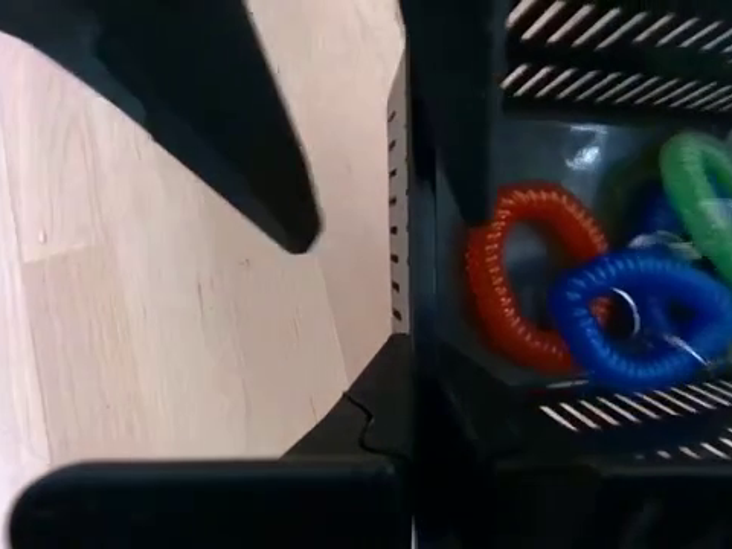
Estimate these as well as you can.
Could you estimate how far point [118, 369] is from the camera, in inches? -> about 9.2 in
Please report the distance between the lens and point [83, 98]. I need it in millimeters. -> about 254 mm
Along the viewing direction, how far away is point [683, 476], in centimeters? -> about 3.4 cm
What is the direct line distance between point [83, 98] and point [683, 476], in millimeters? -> about 296 mm
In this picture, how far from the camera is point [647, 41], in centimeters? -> about 13.9 cm
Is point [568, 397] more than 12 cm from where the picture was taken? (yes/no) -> yes
